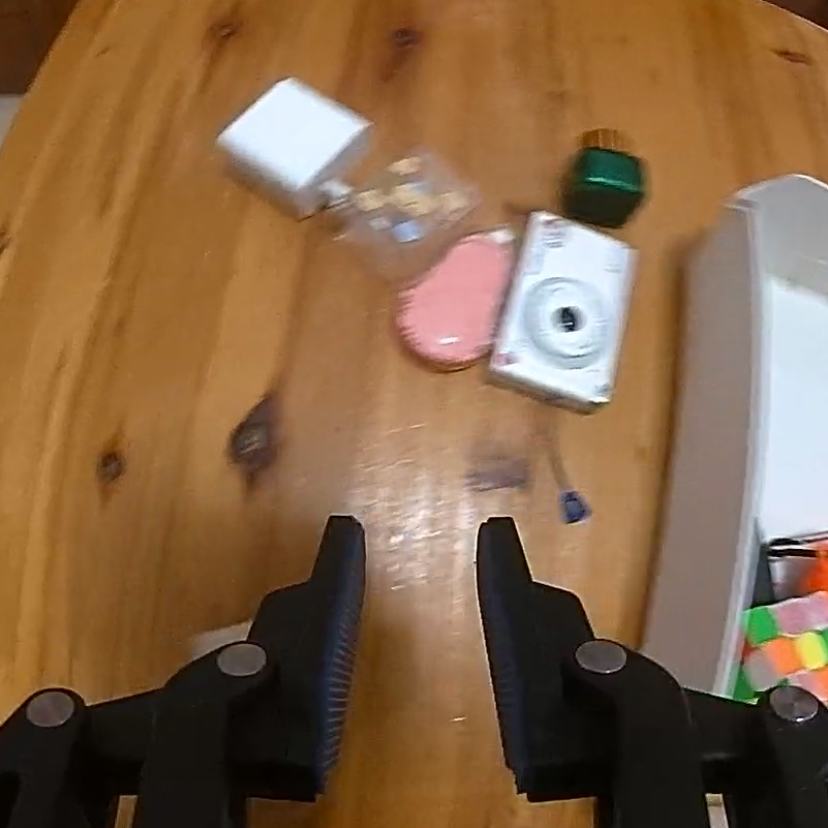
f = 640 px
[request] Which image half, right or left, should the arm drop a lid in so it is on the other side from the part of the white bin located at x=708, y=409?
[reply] left
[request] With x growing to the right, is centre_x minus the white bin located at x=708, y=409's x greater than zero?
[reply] no
